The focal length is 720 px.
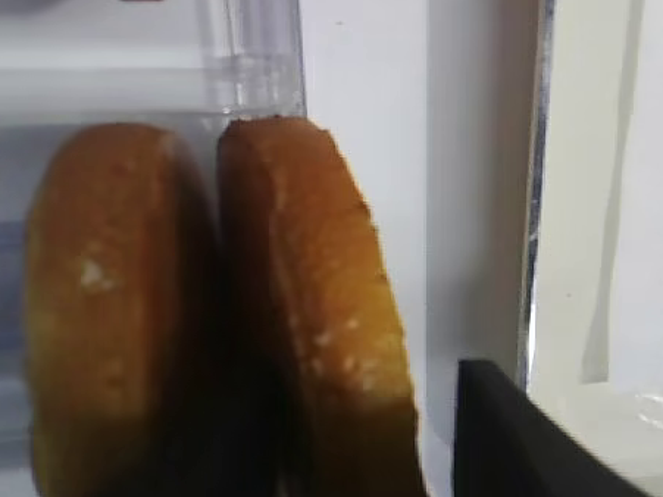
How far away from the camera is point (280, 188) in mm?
107

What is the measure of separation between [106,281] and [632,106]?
14.7cm

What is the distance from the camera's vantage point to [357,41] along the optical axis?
0.18 metres

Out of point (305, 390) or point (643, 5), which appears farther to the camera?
point (643, 5)

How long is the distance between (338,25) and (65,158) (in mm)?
86

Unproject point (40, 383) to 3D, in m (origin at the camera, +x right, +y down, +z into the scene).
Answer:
(-0.039, 0.018, 0.098)

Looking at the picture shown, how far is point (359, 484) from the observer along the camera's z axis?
0.10 meters

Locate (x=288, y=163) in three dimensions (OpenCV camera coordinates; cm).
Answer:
(-0.6, -1.3, 11.0)

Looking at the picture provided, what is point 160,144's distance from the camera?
12.4cm

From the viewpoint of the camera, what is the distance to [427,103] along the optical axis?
7.31 inches

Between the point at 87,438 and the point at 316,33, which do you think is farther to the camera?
the point at 316,33

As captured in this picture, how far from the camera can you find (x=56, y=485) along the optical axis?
9.8 centimetres

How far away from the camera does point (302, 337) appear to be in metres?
0.10

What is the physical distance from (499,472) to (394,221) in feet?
0.37

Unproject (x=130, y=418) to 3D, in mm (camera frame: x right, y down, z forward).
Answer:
(-27, 23, 98)

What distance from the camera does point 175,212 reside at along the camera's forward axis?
120mm

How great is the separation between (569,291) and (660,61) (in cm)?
6.8

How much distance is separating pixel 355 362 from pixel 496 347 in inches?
5.07

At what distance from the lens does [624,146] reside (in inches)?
7.57

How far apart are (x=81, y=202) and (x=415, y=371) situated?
0.442 feet

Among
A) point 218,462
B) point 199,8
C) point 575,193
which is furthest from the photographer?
point 575,193

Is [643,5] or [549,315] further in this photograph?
[549,315]

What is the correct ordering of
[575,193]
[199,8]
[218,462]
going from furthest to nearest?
[575,193] > [199,8] > [218,462]
